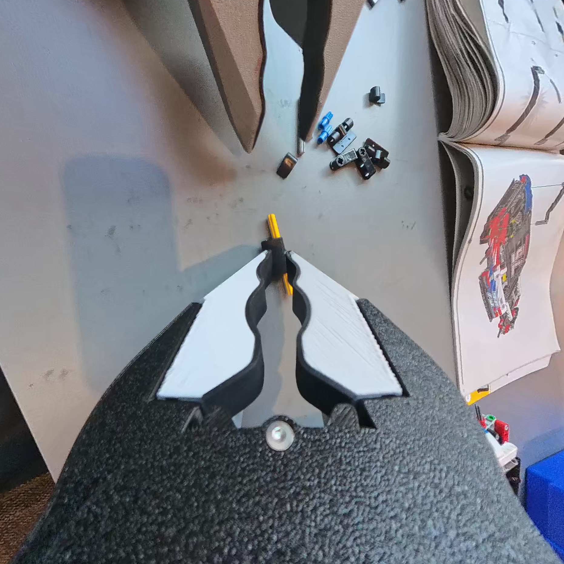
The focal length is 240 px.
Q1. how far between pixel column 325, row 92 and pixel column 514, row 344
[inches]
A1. That's roughly 13.4 inches.

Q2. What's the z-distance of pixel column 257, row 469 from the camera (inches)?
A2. About 1.9 inches.

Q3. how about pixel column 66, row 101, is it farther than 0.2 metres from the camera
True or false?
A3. False

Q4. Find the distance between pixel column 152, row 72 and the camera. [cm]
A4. Close to 13.3 centimetres.

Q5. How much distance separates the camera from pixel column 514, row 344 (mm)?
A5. The camera is 286 millimetres from pixel column 514, row 344.

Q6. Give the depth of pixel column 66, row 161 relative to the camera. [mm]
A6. Depth: 120 millimetres.

